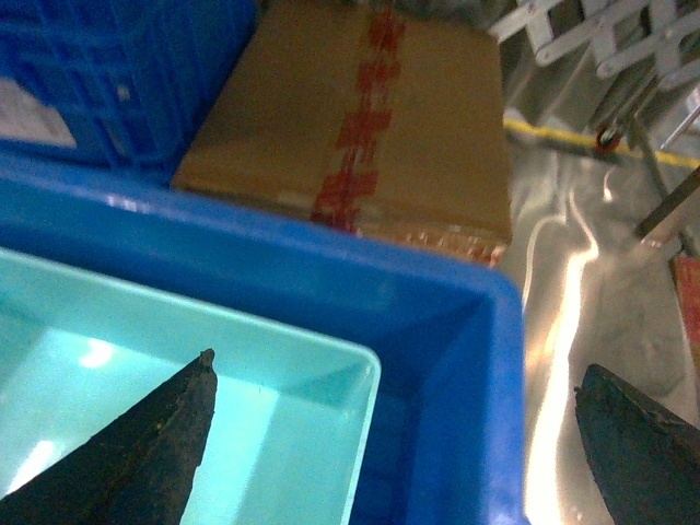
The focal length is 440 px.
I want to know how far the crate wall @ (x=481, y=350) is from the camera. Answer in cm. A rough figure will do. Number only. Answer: 22
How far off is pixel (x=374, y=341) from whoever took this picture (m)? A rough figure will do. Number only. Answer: 0.29
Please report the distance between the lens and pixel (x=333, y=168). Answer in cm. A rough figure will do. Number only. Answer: 51
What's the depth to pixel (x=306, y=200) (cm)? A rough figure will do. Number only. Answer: 48
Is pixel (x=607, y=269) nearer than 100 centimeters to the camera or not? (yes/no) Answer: yes
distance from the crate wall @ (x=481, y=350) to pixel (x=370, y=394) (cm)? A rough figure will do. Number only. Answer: 7
